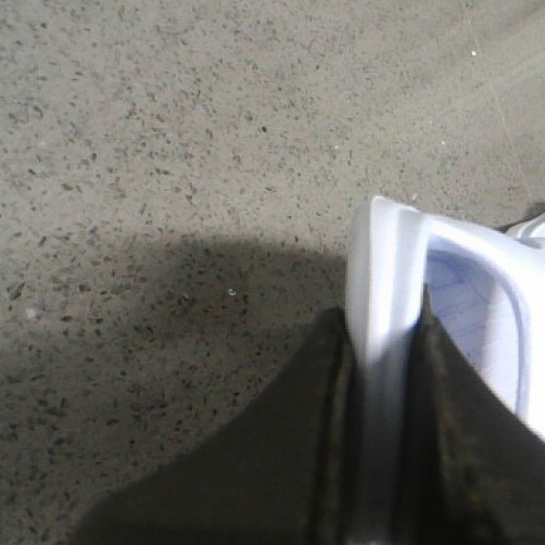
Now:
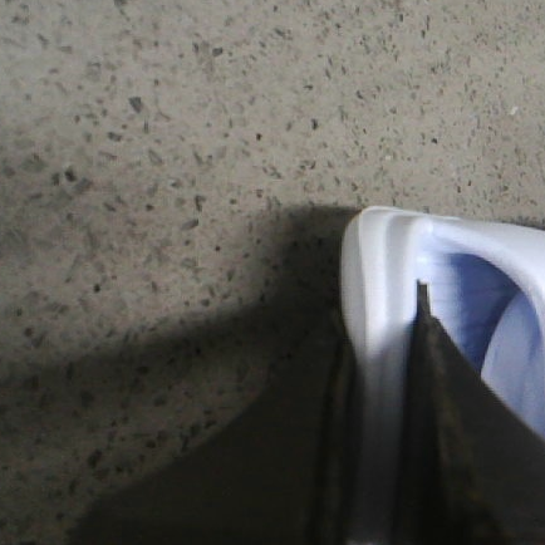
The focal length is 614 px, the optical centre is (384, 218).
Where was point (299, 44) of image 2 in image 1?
[280, 193]
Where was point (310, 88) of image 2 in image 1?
[291, 218]
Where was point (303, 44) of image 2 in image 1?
[282, 192]
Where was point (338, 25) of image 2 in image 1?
[299, 174]
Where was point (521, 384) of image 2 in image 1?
hidden
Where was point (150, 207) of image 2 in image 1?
[224, 307]
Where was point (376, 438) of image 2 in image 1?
moved
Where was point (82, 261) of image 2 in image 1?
[200, 341]
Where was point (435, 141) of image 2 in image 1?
hidden
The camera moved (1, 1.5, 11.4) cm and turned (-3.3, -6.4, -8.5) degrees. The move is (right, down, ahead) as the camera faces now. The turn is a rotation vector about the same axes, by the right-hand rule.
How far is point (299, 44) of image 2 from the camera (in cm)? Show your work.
In image 1: (280, 193)
Lens distortion: small
Without the rotation = (280, 193) rotated by (3.3, 6.4, 8.5) degrees = (356, 148)
Parallax in y = 148 - 44 = 104 px
Pixels from centre = 148 - 218 = -70 px
Depth = (focal length * move down - pixels from centre * move ahead) / parallax = (614 * 1.5 - (-70) * 11.4) / 104 = (921 - (-798)) / 104 = 1719 / 104 = 16.5 cm
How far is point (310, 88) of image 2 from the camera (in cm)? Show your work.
In image 1: (291, 218)
Lens distortion: small
Without the rotation = (291, 218) rotated by (3.3, 6.4, 8.5) degrees = (364, 174)
Parallax in y = 174 - 88 = 86 px
Pixels from centre = 174 - 218 = -44 px
Depth = (focal length * move down - pixels from centre * move ahead) / parallax = (614 * 1.5 - (-44) * 11.4) / 86 = (921 - (-501.6)) / 86 = 1422.6 / 86 = 16.5 cm
